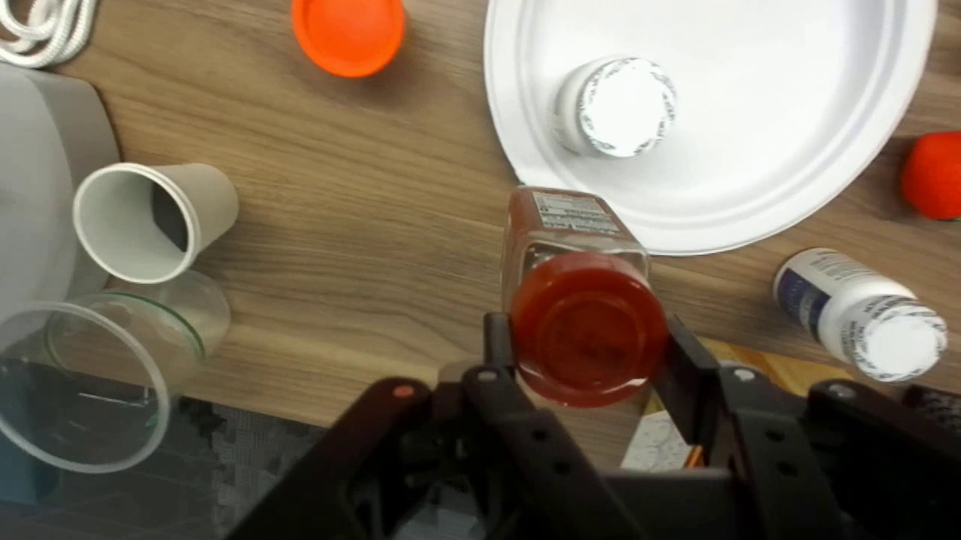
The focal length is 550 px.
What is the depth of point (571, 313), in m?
0.147
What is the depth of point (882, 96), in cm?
28.0
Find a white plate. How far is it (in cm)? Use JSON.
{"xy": [781, 105], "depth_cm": 29.9}
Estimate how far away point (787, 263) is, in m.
0.324
